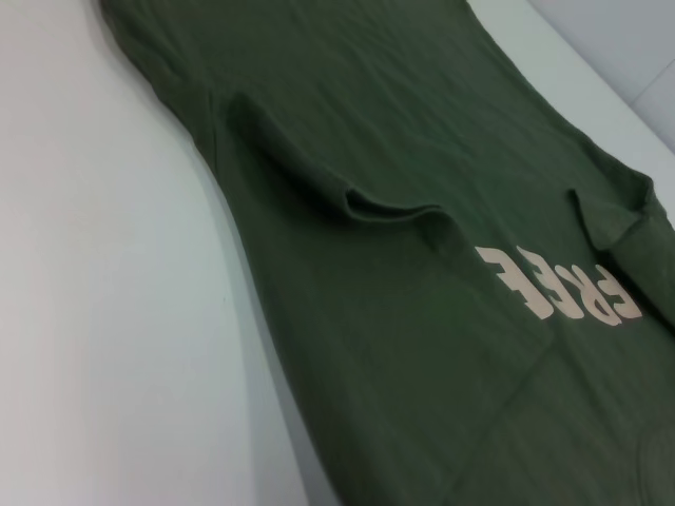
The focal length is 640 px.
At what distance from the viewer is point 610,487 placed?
0.941ft

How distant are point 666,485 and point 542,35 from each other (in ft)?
2.78

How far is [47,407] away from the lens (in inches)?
6.85

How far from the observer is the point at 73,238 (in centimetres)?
21.9

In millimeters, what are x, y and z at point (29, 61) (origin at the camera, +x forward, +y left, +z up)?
(272, 127, 82)

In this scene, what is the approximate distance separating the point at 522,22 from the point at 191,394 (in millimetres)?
944

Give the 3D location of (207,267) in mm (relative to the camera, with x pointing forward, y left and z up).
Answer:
(245, 47, -4)

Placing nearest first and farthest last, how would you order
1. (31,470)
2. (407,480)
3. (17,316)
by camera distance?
(31,470) < (17,316) < (407,480)

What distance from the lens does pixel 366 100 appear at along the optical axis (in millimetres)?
441

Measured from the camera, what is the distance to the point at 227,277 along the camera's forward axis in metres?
0.25

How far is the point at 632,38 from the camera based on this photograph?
1.00 m

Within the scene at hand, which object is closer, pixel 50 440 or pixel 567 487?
pixel 50 440

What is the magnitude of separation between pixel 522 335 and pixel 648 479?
8.7cm

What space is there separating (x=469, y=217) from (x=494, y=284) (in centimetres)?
5.9

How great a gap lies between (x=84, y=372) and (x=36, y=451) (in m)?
0.03

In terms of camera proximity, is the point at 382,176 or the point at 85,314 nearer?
the point at 85,314

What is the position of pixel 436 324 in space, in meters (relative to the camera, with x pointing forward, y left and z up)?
(0.299, -0.049, -0.031)

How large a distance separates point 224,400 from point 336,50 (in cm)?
34.0

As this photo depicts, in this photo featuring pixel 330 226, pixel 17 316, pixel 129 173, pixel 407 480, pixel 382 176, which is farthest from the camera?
pixel 382 176

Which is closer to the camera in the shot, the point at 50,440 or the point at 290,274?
the point at 50,440

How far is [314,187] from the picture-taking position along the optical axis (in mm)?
300

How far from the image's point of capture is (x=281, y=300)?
0.25 meters

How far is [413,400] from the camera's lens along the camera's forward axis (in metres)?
0.26
